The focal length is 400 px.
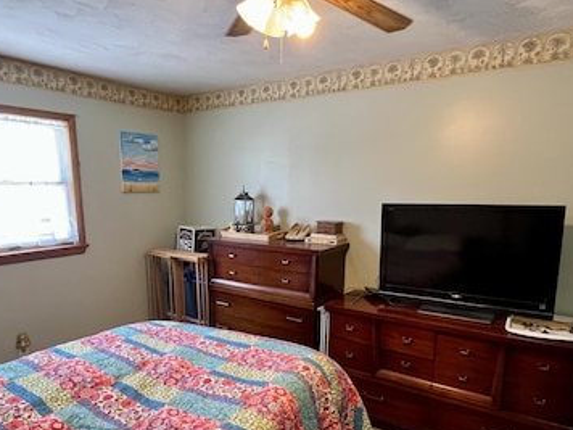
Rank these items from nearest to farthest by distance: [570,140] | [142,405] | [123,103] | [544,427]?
[142,405]
[544,427]
[570,140]
[123,103]

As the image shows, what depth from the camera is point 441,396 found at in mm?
2273

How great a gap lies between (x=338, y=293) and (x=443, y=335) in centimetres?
88

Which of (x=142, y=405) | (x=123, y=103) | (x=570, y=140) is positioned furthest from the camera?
(x=123, y=103)

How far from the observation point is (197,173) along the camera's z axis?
3.90 m

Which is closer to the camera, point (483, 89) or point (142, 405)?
point (142, 405)

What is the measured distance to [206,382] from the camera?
5.23 feet

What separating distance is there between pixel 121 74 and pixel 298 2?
2.23 meters

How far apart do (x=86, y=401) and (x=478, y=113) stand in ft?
8.75

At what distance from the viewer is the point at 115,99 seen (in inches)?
130

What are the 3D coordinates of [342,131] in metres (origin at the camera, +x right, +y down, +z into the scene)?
(0.40, -0.60, 3.11)

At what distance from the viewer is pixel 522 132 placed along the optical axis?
2.54 m

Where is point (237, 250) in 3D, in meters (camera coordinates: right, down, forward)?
(-0.39, 0.29, 3.07)

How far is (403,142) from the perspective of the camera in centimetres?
289

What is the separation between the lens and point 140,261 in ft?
11.7

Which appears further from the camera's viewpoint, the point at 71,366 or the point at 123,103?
the point at 123,103

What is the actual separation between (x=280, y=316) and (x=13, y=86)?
2.43 m

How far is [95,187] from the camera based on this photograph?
126 inches

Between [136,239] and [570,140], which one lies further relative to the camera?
[136,239]

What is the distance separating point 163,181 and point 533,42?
9.59ft

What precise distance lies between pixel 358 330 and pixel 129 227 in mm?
2161

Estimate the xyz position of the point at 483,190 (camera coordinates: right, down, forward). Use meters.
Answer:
(1.23, -0.13, 2.65)

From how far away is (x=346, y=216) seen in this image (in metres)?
3.11
